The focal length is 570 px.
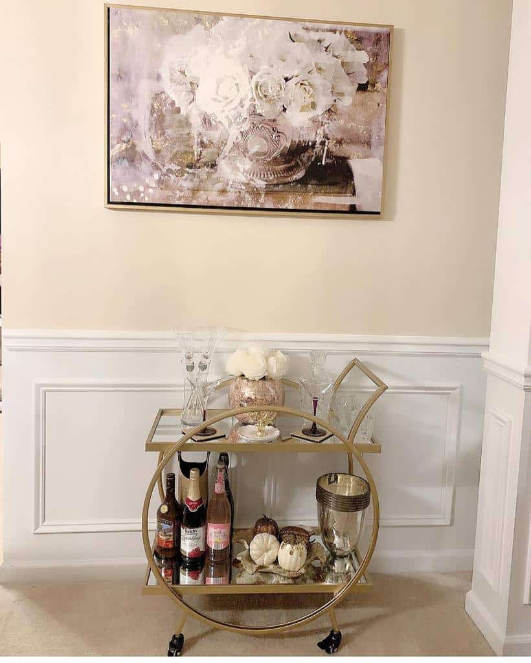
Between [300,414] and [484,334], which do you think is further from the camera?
[484,334]

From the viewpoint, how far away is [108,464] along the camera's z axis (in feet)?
7.41

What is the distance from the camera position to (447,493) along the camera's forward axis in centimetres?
239

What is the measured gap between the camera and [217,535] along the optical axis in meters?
1.94

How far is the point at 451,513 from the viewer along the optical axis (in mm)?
2398

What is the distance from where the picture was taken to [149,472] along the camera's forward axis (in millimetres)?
2273

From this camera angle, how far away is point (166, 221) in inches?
85.1

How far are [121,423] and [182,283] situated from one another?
1.96 ft

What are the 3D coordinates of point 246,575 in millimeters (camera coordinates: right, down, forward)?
(-66, 837, 1970)

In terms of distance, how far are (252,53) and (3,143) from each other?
96 centimetres

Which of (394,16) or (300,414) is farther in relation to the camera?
(394,16)

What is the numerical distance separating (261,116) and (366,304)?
82 centimetres

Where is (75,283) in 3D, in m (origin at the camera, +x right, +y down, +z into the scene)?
(-0.72, -0.18, 2.17)

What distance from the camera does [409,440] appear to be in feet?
7.72

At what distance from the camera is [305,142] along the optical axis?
2.14m

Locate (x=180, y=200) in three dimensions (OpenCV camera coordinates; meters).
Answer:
(-0.32, -0.49, 2.13)

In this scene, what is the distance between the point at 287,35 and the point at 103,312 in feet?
4.01

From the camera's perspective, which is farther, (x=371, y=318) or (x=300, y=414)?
(x=371, y=318)

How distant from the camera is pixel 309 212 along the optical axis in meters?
2.18

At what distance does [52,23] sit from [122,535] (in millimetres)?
1931

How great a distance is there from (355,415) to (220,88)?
128 centimetres
